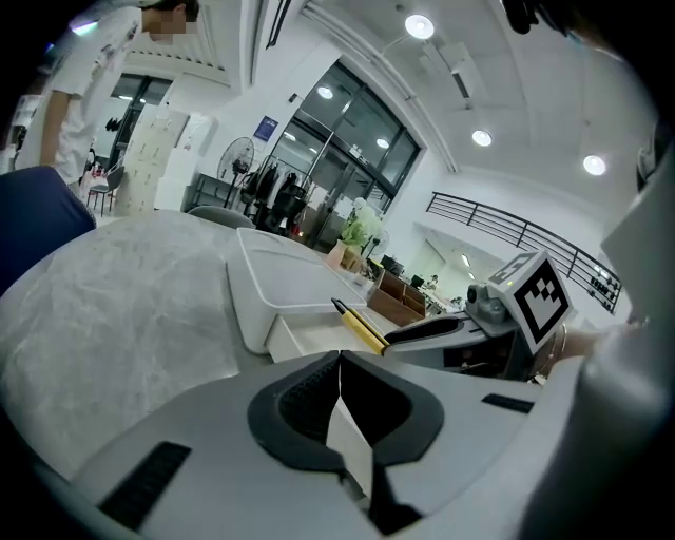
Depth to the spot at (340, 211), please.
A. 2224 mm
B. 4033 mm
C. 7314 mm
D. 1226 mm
B.
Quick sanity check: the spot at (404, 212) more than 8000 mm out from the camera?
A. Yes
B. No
B.
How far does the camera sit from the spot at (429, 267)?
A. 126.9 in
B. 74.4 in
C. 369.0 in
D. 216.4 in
D.
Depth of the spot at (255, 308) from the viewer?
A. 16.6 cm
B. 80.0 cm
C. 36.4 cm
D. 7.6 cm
A.
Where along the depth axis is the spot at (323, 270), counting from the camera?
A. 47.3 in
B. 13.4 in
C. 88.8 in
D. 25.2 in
B.
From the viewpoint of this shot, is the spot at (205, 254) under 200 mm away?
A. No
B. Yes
A.
